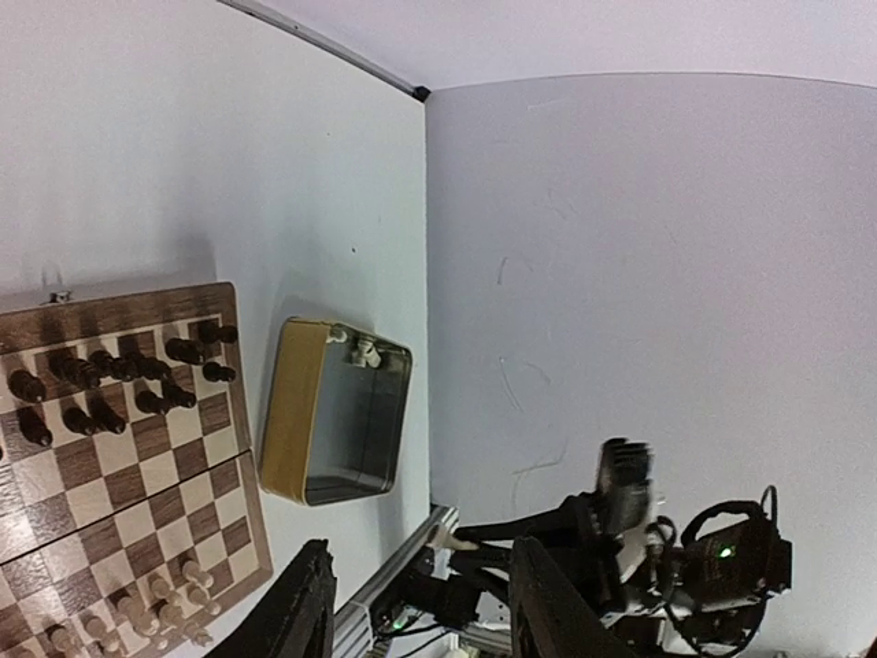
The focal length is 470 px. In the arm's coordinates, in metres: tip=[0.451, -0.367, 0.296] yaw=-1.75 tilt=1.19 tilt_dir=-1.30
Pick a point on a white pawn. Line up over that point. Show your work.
White pawn: pixel (199, 596)
Spot straight below the gripper: (20, 407)
Gap right in the image: about 0.121 m
Gap up in the image: about -0.184 m
Image right, in the arm's axes = (cos(yaw), sin(yaw)) = (cos(-1.75), sin(-1.75)) = (-0.178, -0.984)
Image up, in the arm's axes = (-sin(yaw), cos(yaw)) = (0.984, -0.178)
Move = gap right * image right + gap up * image up = 0.121 * (-0.178, -0.984) + (-0.184) * (0.984, -0.178) = (-0.203, -0.086) m
New position = tip + move = (0.451, -0.367) + (-0.203, -0.086) = (0.248, -0.453) m
Length of the move = sqrt((-0.203)^2 + (-0.086)^2) = 0.220 m
Already lined up (within 0.02 m)? 0.220 >= 0.02, so no
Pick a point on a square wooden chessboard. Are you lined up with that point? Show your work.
Square wooden chessboard: pixel (104, 513)
Spot straight below the gripper: (20, 407)
Gap right in the image: about 0.050 m
Gap up in the image: about -0.080 m
Image right, in the arm's axes = (cos(yaw), sin(yaw)) = (cos(-1.75), sin(-1.75)) = (-0.178, -0.984)
Image up, in the arm's axes = (-sin(yaw), cos(yaw)) = (0.984, -0.178)
Move = gap right * image right + gap up * image up = 0.050 * (-0.178, -0.984) + (-0.080) * (0.984, -0.178) = (-0.088, -0.035) m
New position = tip + move = (0.451, -0.367) + (-0.088, -0.035) = (0.363, -0.402) m
Length of the move = sqrt((-0.088)^2 + (-0.035)^2) = 0.095 m
Lined up (within 0.02 m)? 0.095 >= 0.02, so no
